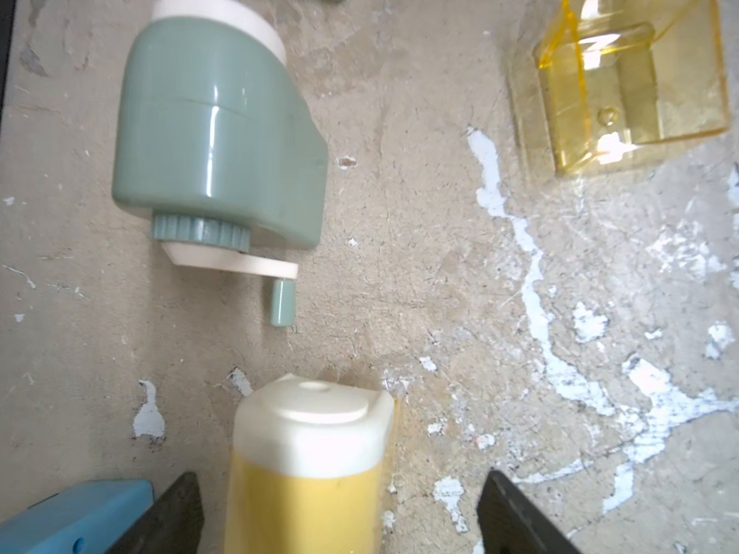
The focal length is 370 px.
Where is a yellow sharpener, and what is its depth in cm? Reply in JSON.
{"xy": [307, 475], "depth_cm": 9.3}
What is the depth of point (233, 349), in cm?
19.5
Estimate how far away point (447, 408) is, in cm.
16.8
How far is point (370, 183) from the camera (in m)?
0.18
